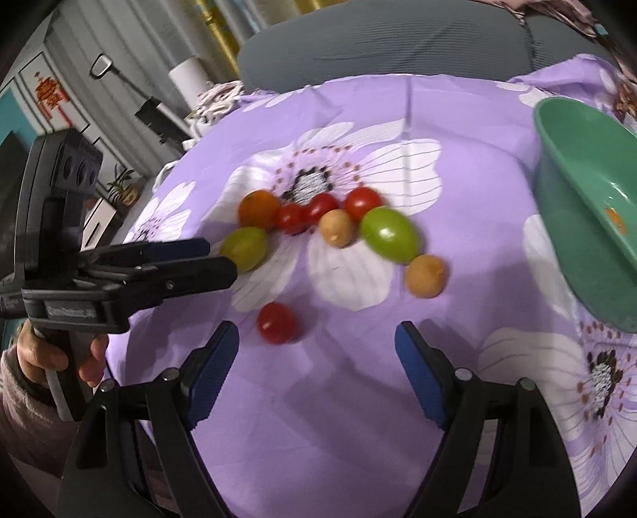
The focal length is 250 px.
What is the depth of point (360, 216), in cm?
17.7
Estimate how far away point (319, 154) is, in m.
0.222
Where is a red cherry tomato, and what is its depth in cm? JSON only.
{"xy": [277, 326], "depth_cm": 14.4}
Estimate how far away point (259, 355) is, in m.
0.151
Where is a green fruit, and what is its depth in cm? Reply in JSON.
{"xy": [388, 231], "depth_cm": 14.9}
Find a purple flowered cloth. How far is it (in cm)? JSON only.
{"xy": [317, 427], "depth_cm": 10.9}
